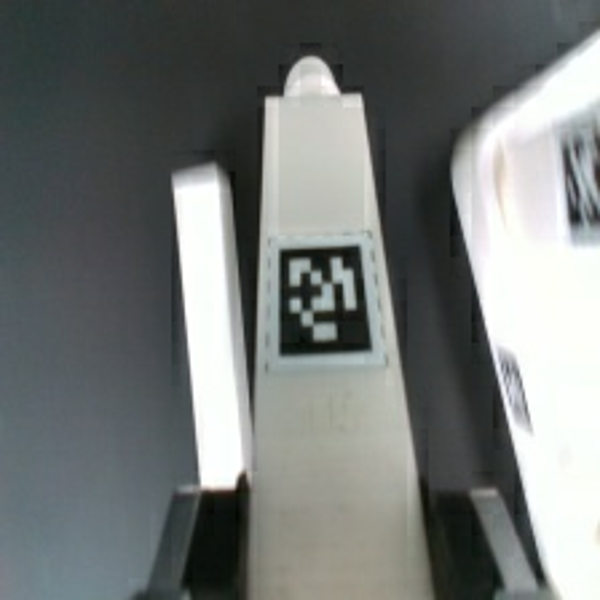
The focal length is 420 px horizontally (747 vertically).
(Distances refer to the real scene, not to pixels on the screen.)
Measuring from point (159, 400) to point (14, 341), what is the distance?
0.077 m

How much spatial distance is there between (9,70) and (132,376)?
0.109m

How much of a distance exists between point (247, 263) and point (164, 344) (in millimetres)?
49

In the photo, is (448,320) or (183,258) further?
(448,320)

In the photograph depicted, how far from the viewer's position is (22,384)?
220mm

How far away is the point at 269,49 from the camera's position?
216 mm

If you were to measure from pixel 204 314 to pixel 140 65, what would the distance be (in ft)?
0.283

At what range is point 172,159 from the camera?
0.713 feet

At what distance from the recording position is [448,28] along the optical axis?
0.214 m

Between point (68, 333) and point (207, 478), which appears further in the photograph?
point (68, 333)

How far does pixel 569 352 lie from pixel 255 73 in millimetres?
176

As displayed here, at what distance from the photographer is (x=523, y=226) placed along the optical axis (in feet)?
0.687

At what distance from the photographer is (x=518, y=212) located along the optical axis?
0.209 metres

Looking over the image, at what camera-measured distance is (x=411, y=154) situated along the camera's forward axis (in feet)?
0.705

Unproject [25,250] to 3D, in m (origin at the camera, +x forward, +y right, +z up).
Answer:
(0.219, -0.144, 0.013)

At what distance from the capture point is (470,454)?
0.217 meters

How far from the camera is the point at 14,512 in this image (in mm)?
222

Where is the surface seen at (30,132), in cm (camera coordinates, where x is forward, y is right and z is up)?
(21.8, -14.1, 4.7)

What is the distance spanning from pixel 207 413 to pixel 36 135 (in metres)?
0.125

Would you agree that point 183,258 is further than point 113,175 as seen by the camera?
No

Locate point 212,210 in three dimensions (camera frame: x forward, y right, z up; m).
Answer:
(0.186, -0.040, 0.021)
